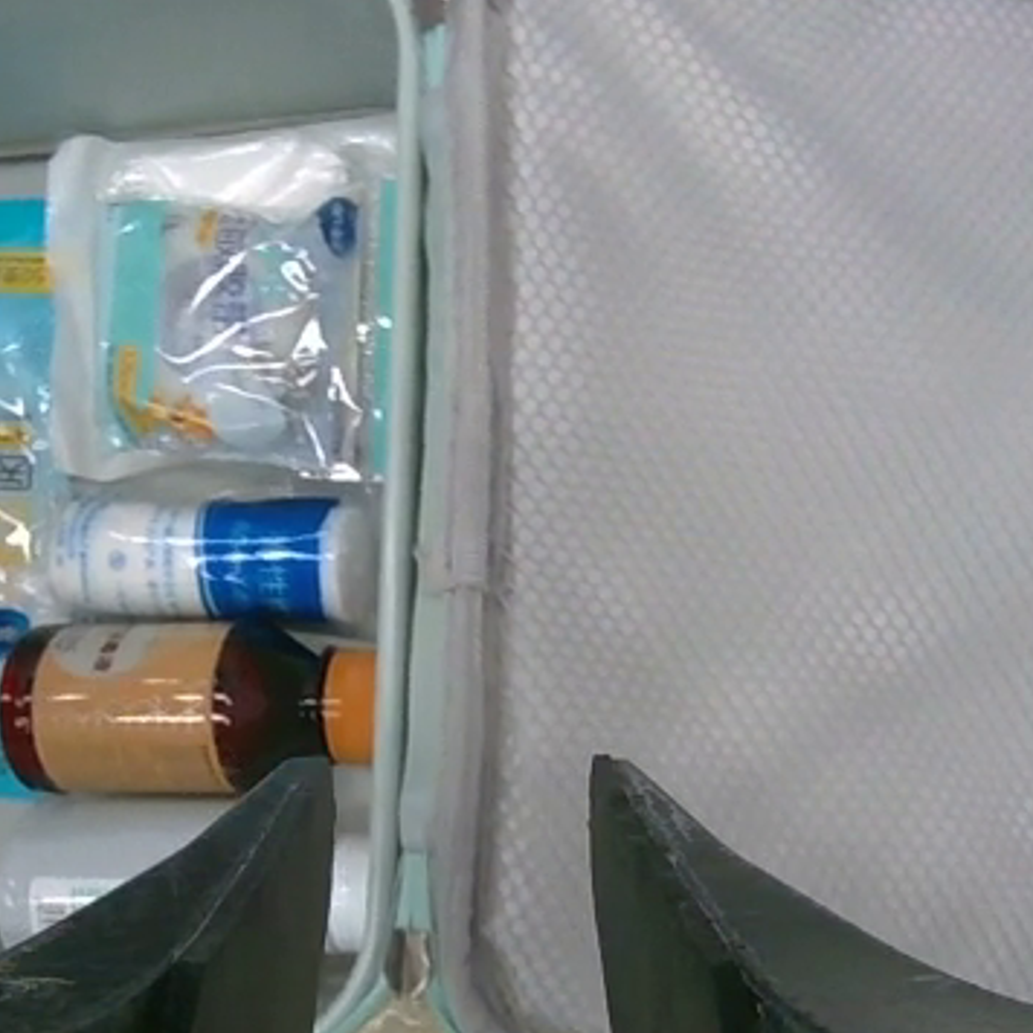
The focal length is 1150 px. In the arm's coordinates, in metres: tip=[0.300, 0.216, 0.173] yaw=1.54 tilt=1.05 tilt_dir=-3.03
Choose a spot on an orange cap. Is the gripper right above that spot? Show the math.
Orange cap: pixel (349, 680)
Where the gripper would land: (544, 797)
Gap right in the image: about -0.055 m
Gap up in the image: about 0.029 m
Image right, in the arm's axes = (cos(yaw), sin(yaw)) = (cos(1.54), sin(1.54)) = (0.031, 1.000)
Image up, in the arm's axes = (-sin(yaw), cos(yaw)) = (-1.000, 0.031)
Move = gap right * image right + gap up * image up = -0.055 * (0.031, 1.000) + 0.029 * (-1.000, 0.031) = (-0.031, -0.054) m
Goal = tip + move = (0.300, 0.216) + (-0.031, -0.054) = (0.269, 0.162) m
Distance to move = sqrt((-0.031)^2 + (-0.054)^2) = 0.062 m
Lined up (within 0.02 m)? 0.062 >= 0.02, so no
